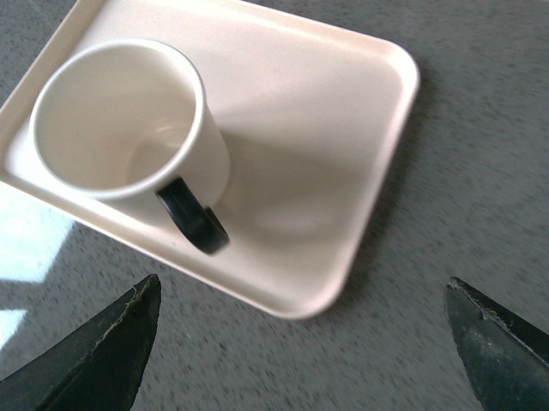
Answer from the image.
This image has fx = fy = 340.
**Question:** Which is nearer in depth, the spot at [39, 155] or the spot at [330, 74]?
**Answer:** the spot at [39, 155]

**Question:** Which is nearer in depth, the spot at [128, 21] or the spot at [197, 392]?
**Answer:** the spot at [197, 392]

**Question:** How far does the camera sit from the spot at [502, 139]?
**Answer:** 24.6 cm

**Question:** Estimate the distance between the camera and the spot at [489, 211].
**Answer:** 23.1 cm

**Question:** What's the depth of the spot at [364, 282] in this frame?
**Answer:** 22.4 cm

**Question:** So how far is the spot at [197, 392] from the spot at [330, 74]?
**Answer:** 25.1 cm

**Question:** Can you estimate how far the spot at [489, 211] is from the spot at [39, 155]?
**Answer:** 27.5 cm

